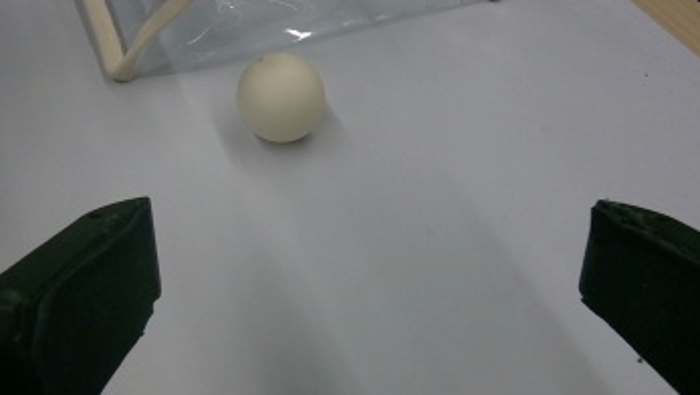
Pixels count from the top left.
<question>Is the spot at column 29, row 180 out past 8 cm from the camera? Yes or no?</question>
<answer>yes</answer>
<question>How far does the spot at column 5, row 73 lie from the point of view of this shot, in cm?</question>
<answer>20.9 cm</answer>
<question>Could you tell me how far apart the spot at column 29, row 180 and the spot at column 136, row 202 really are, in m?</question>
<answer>0.150 m</answer>
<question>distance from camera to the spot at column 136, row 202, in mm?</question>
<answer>74 mm</answer>
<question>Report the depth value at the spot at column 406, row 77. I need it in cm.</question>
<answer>24.4 cm</answer>
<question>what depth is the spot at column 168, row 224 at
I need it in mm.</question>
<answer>182 mm</answer>
